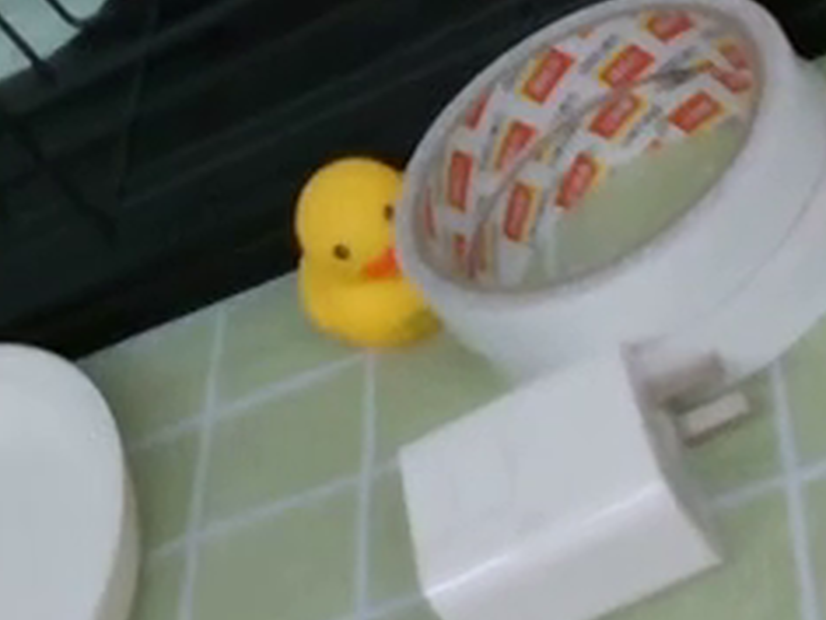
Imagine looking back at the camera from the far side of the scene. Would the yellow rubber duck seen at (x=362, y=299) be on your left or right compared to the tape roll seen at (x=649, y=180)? right
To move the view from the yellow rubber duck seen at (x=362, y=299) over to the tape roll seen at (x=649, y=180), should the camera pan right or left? right
